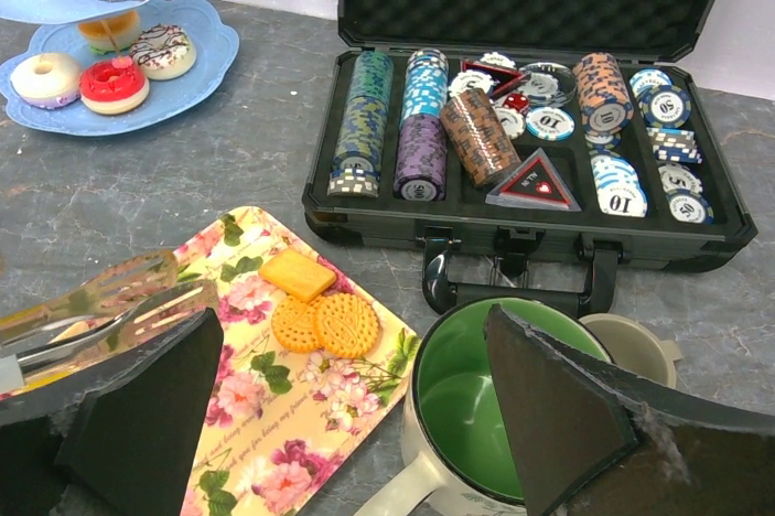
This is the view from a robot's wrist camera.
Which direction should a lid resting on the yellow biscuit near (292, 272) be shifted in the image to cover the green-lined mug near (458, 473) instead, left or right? right
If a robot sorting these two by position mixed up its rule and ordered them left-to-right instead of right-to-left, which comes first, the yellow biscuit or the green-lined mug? the yellow biscuit
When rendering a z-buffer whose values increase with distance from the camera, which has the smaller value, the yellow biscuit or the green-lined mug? the green-lined mug
